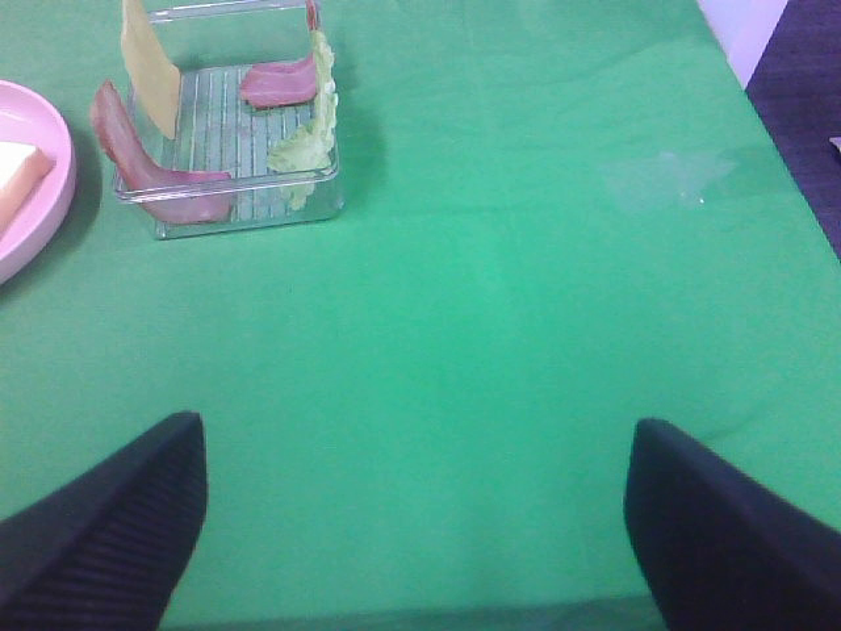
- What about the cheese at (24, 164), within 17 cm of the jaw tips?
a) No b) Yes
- a)
